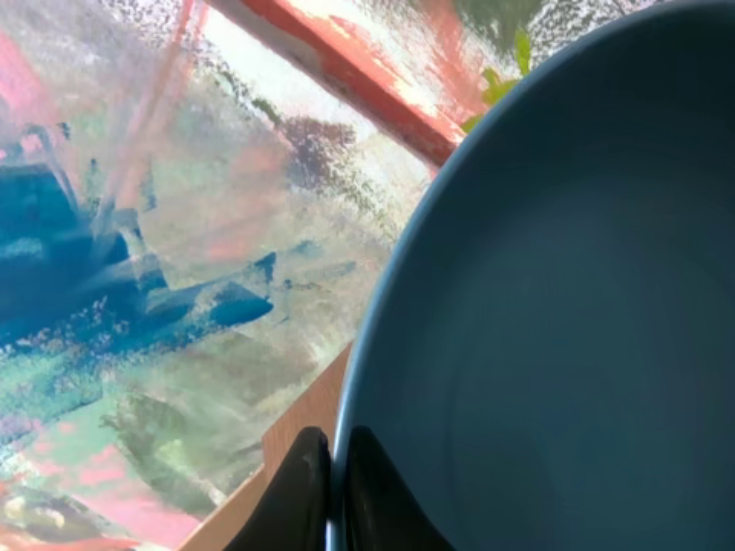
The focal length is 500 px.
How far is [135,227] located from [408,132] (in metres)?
0.231

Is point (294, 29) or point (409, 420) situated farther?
point (294, 29)

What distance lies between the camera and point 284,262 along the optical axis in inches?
17.57

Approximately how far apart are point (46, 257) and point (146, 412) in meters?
0.214

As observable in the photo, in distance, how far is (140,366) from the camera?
47.8 cm

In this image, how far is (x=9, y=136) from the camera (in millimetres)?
320

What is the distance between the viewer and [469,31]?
36.8cm

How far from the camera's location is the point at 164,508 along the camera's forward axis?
25.23 inches

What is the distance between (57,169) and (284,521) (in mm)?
369

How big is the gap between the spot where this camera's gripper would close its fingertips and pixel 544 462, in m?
0.073

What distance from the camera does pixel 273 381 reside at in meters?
0.540

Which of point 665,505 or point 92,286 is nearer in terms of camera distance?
point 665,505

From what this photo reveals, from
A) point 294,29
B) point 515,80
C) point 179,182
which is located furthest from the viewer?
point 515,80

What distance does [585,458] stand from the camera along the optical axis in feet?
0.475

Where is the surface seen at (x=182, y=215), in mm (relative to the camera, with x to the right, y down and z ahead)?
(-149, -49, 391)

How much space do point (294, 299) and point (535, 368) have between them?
0.358 meters

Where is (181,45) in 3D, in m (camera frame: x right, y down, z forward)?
(-0.122, -0.151, 0.317)

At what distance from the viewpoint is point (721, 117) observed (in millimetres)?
139

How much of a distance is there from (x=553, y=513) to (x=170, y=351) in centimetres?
41.6

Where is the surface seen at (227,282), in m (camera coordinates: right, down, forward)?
(-0.127, 0.006, 0.443)

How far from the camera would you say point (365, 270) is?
1.559 feet

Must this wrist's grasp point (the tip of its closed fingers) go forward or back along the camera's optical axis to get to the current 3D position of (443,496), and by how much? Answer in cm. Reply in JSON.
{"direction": "forward", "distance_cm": 3.2}

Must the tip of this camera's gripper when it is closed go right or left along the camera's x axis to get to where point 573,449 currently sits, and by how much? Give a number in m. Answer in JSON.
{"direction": "right", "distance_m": 0.065}

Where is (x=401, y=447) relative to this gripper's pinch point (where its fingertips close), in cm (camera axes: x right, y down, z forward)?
(1.5, 0.7, 2.5)

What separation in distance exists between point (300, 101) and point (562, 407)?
0.295m

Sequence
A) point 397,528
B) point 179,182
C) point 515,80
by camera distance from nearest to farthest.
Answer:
point 397,528
point 179,182
point 515,80

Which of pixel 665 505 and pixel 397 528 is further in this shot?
pixel 665 505
